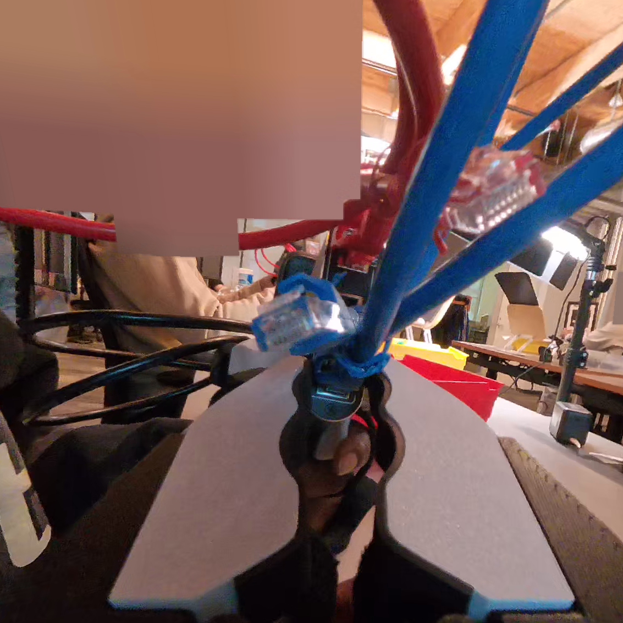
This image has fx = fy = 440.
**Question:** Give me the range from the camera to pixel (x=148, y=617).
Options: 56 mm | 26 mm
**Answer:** 56 mm

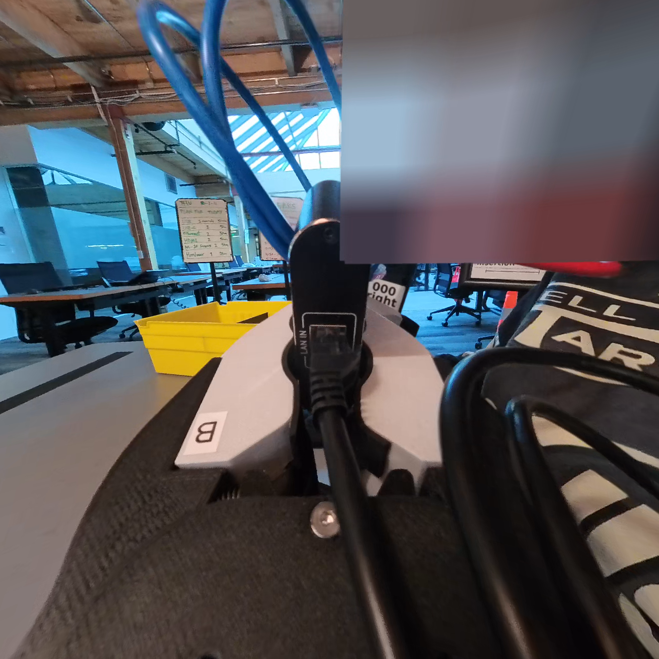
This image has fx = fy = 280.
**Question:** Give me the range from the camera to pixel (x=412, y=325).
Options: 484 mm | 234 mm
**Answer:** 234 mm

